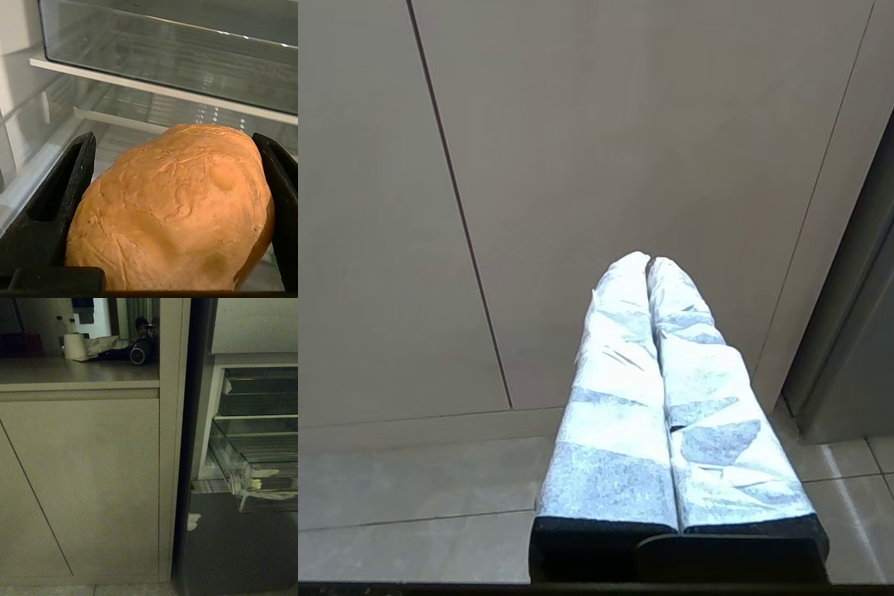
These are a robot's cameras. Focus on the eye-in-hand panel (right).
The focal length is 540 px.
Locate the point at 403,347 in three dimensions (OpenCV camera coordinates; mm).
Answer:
(-304, 78, 845)

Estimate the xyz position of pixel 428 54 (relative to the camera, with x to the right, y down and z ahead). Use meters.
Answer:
(-0.163, -0.236, 0.522)

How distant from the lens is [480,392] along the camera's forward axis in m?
0.962

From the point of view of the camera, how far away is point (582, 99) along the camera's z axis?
570 mm

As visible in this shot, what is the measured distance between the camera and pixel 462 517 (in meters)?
0.996

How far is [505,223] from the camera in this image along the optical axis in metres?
0.685

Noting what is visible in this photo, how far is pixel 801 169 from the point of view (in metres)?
0.678

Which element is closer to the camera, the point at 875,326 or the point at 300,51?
the point at 300,51

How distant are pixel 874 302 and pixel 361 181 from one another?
2.280ft

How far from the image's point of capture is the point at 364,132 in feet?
1.879

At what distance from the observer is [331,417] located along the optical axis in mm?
971

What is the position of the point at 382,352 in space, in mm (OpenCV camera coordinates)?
(-338, 85, 846)

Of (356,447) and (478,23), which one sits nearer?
(478,23)

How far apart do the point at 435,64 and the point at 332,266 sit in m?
0.316

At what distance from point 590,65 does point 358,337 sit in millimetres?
537

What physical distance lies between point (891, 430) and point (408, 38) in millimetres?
1071

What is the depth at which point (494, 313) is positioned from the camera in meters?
0.810

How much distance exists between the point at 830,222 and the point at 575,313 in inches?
15.28

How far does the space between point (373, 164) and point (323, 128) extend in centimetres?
6.1

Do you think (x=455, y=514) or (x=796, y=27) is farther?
(x=455, y=514)

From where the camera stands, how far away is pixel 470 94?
1.826 ft
